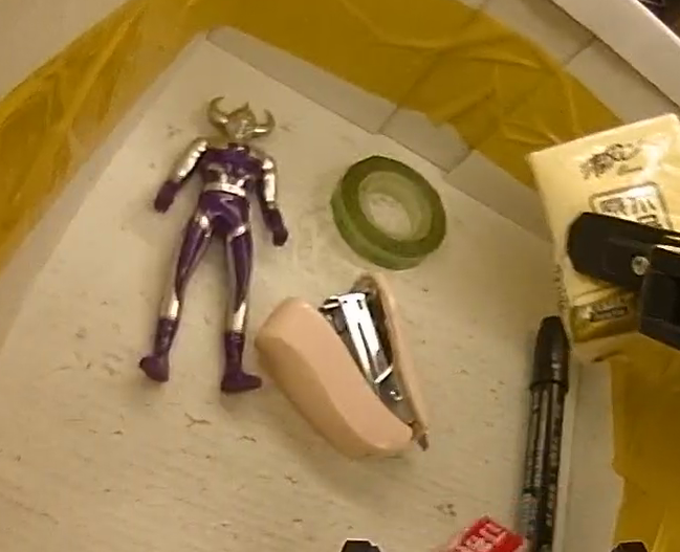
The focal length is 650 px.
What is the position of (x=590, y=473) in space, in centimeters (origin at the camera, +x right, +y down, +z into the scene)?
(9.8, 7.8, 23.3)

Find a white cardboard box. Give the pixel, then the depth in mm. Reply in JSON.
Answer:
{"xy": [635, 43], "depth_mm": 210}

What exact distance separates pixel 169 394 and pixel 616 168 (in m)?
0.15

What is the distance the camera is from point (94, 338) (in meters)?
0.19

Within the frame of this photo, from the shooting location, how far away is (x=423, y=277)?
0.26 metres

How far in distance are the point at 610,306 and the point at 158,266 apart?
143 millimetres

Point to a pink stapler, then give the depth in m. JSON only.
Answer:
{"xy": [342, 378], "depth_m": 0.194}

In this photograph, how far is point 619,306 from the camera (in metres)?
0.17

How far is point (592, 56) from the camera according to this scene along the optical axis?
222mm

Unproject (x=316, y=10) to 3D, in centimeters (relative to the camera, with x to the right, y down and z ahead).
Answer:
(-1.3, -10.4, 24.1)

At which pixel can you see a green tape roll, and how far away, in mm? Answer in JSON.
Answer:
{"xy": [391, 213], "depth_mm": 266}

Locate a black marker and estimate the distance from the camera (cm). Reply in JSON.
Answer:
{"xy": [540, 472], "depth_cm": 22.8}

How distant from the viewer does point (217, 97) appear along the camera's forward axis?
24.6cm

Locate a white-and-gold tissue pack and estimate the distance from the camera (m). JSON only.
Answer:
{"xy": [629, 173], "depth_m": 0.186}

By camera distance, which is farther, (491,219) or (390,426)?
(491,219)

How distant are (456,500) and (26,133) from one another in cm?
18.0

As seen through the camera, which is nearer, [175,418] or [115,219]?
[175,418]

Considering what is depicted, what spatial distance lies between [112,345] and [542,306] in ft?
0.61

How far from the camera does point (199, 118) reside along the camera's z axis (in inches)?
9.67

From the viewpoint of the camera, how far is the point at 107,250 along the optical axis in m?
0.20

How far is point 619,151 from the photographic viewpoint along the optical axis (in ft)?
0.63
